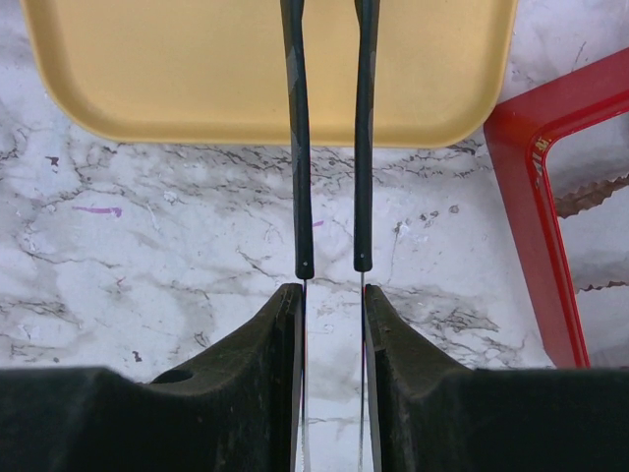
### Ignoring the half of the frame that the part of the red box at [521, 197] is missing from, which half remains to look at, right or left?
Right

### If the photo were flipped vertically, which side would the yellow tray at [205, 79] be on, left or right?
Left

